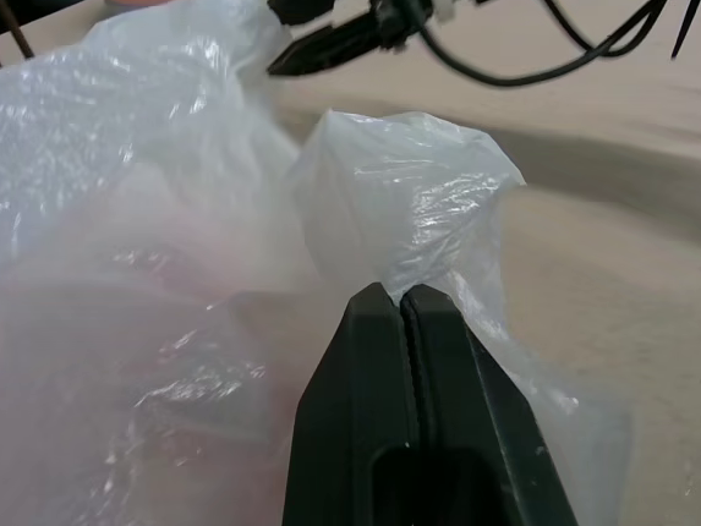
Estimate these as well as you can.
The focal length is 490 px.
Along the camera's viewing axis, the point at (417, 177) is 0.116 m out.
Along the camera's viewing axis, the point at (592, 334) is 0.221 m out.
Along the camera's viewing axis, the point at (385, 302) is 0.079 m out.
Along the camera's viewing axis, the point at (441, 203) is 0.112 m out.
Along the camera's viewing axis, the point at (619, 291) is 0.236 m out.
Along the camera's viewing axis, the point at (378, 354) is 0.066 m out.
